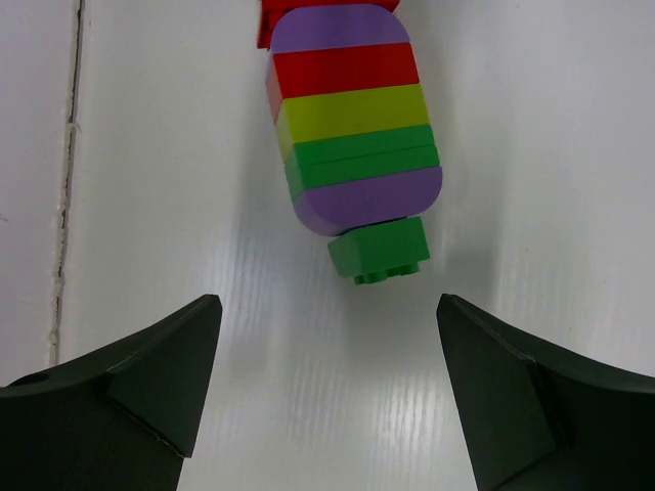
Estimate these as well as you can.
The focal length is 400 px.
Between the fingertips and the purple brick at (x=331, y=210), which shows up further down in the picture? the fingertips
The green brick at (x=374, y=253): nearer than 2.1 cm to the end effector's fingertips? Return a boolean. false
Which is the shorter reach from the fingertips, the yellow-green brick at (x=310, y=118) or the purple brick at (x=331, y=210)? purple brick
